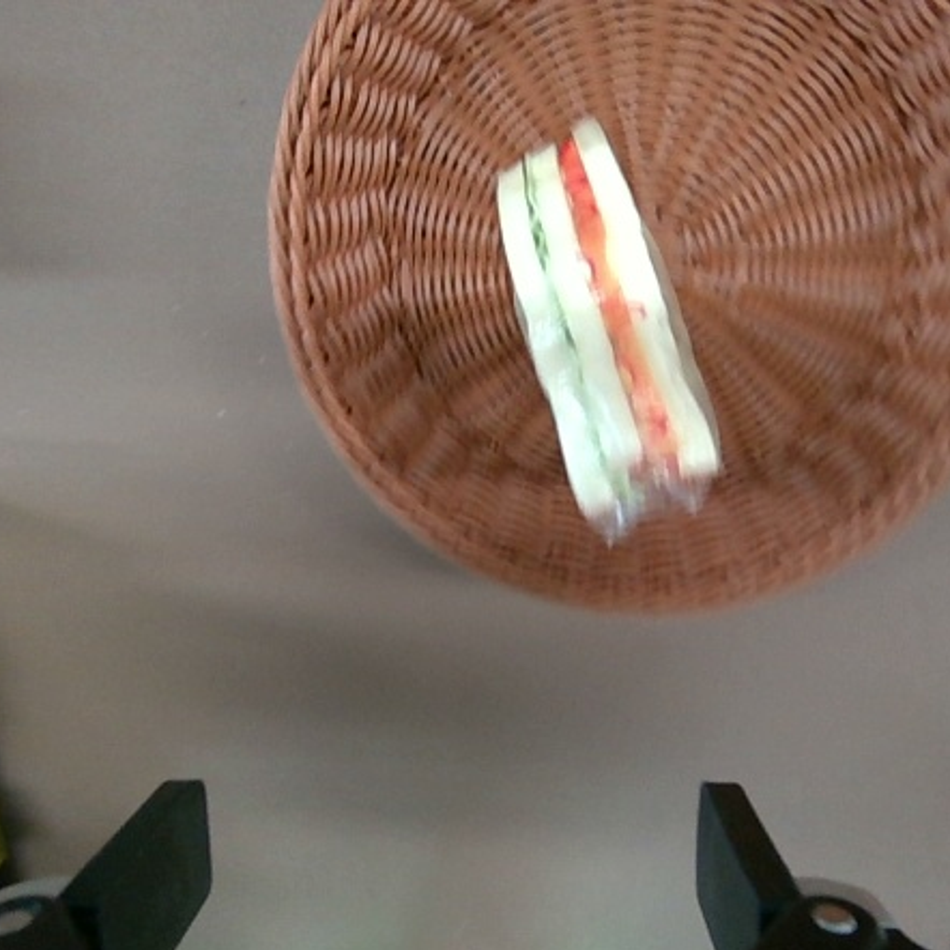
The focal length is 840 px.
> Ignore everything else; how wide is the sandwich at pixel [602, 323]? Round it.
5 cm wide.
